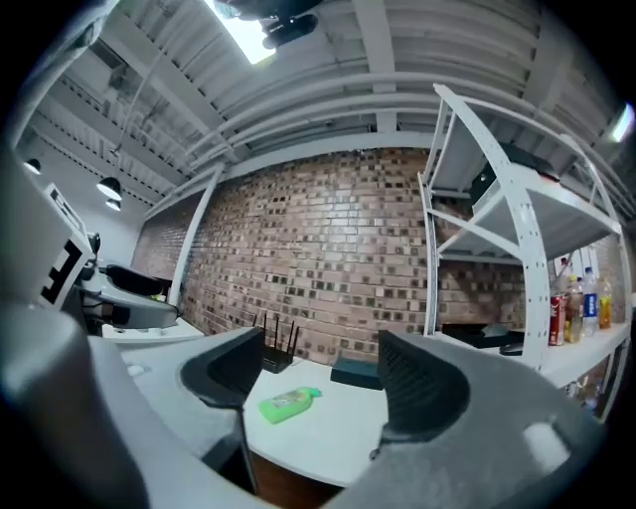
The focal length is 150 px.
| router (x, y) | x=274, y=358 |
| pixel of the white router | Not in the image. |
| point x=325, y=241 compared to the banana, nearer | No banana in this image. |
| pixel of the brick wall | x=318, y=257 |
| the dark box at x=352, y=373 range from camera | 21.9 in. |
